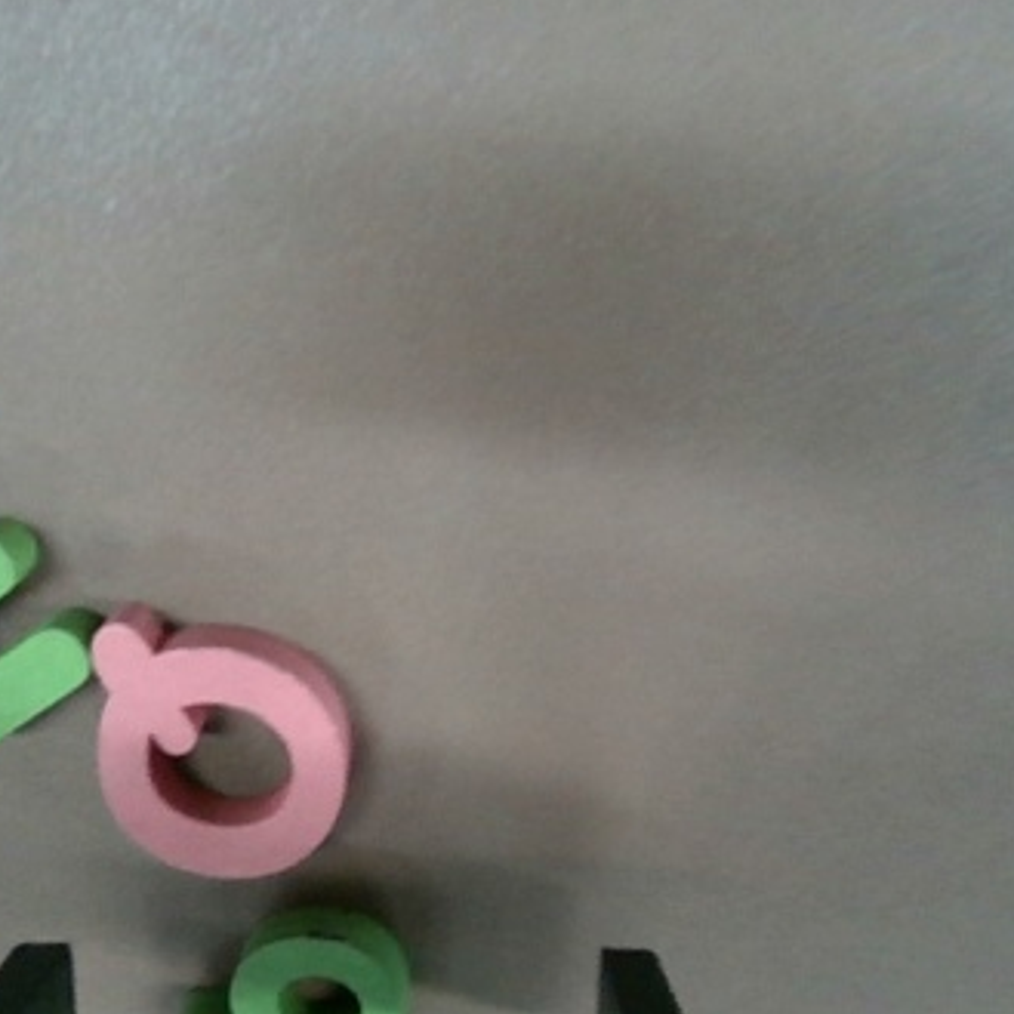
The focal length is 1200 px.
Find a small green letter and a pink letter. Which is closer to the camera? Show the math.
Small green letter: pixel (312, 1006), depth ~ 17.0 cm
Pink letter: pixel (167, 679), depth ~ 14.8 cm
Depths: 14.8 < 17.0
Closer: pink letter
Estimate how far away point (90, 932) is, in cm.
17.1
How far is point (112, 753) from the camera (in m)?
0.15
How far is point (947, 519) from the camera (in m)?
0.14
